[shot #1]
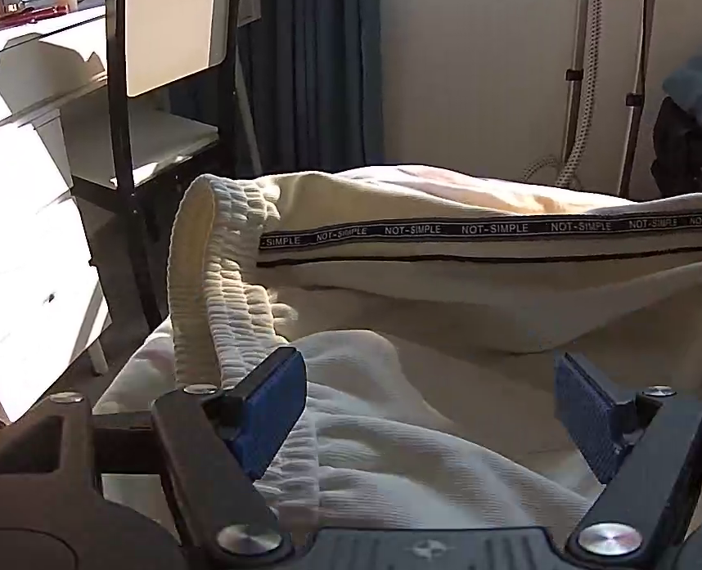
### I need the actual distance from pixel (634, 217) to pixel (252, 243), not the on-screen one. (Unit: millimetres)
246 millimeters

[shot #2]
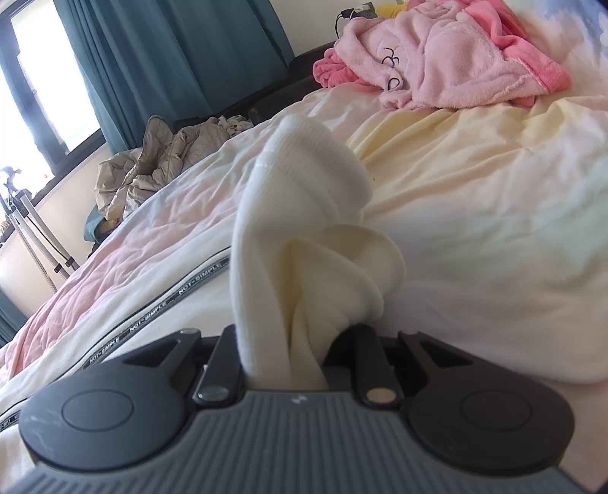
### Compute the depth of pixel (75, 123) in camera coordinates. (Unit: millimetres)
1169 millimeters

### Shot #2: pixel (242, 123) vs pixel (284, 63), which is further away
Pixel (284, 63)

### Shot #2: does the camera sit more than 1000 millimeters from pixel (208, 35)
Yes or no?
Yes

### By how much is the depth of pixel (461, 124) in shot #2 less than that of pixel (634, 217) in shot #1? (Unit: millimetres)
98 millimeters

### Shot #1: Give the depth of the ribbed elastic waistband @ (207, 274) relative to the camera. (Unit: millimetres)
382 millimeters

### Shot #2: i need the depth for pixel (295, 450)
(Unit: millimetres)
41 millimeters

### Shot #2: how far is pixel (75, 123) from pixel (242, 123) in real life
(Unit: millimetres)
1065 millimeters

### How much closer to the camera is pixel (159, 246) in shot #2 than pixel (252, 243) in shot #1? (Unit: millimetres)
57 millimeters

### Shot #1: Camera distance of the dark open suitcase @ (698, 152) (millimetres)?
1102 millimeters

